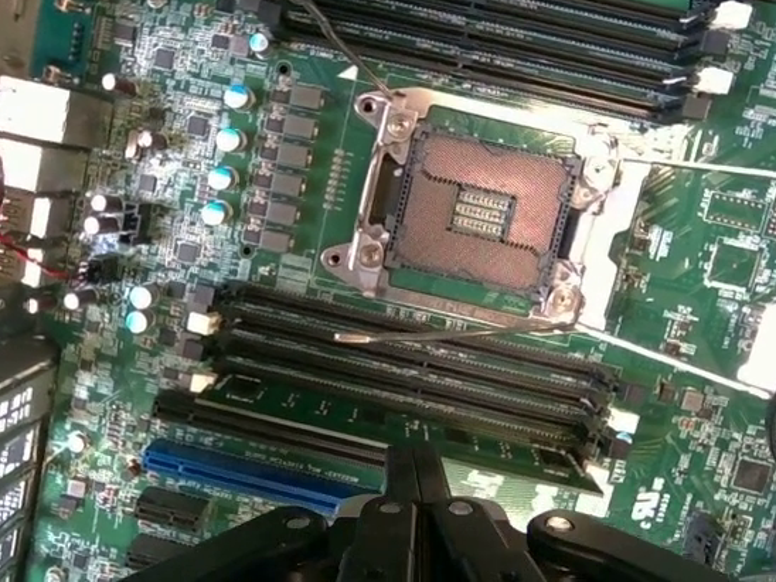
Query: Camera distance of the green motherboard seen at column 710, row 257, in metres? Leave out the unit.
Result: 0.198
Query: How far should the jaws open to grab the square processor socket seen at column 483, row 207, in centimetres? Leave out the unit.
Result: 5.8
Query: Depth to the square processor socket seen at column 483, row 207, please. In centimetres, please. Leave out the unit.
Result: 20.0
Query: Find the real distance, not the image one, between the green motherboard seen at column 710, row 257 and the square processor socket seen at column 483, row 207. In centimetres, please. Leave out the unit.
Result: 8.3
